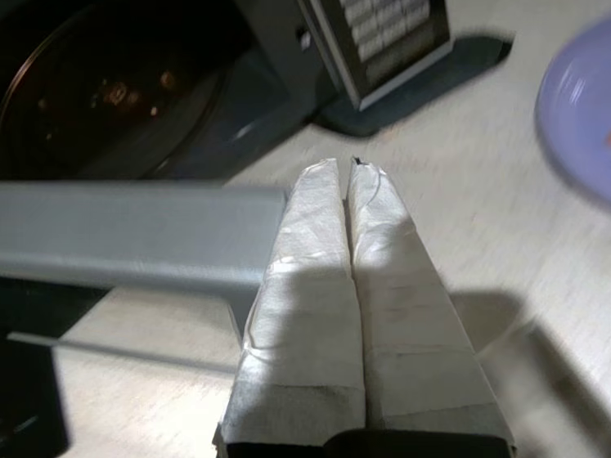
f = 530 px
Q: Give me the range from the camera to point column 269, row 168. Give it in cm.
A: I'd estimate 51.6cm.
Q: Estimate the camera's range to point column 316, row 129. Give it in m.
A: 0.516m.
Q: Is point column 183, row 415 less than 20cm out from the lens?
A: no
